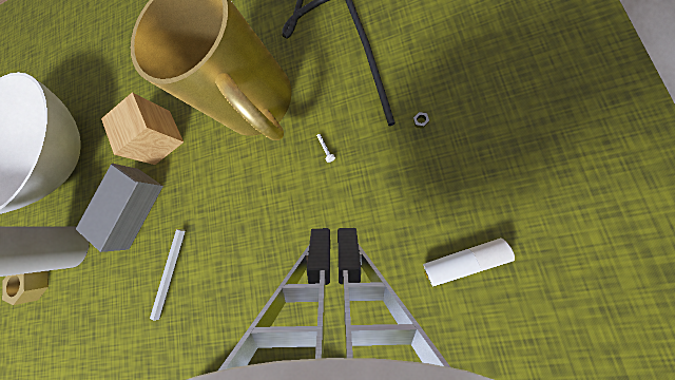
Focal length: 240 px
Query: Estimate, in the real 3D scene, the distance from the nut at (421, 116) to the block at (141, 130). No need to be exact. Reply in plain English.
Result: From the nut at (421, 116) to the block at (141, 130) it is 23 cm.
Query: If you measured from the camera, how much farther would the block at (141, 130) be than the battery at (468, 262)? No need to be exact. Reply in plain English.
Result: Along the depth axis, the block at (141, 130) lies beyond the battery at (468, 262) by 5 cm.
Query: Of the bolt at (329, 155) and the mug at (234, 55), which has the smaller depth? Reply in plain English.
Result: In the depth comparison of the bolt at (329, 155) and the mug at (234, 55), the closer one is the mug.
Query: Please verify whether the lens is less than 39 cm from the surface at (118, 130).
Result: yes
